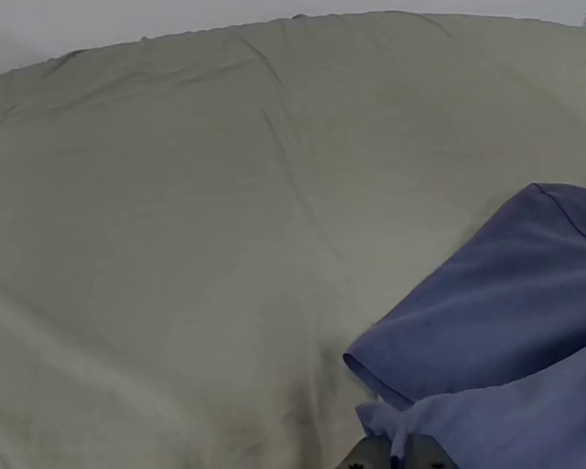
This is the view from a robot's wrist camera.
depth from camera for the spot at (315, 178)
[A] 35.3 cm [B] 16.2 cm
A
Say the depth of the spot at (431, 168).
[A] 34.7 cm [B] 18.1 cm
A
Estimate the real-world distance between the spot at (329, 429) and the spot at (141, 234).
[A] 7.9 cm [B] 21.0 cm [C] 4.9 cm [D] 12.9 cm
B
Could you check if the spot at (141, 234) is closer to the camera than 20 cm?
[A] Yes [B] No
B
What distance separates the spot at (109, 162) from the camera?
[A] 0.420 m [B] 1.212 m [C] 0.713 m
A
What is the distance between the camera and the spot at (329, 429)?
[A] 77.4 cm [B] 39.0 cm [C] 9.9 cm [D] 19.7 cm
D
